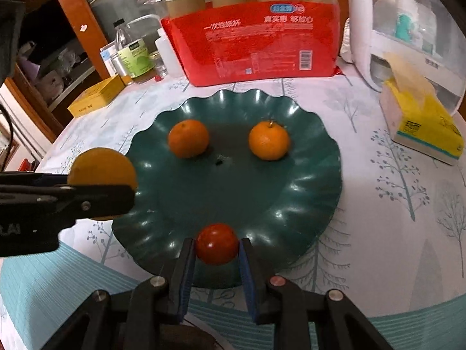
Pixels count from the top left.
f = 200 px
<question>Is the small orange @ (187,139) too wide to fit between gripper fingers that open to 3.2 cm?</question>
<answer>yep</answer>
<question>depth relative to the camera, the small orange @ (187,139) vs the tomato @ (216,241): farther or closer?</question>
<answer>farther</answer>
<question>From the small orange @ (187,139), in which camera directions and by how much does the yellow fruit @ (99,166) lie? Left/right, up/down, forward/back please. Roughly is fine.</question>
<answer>left 4 cm, down 4 cm, back 9 cm</answer>
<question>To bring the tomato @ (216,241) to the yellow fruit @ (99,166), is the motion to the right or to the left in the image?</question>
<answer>left</answer>
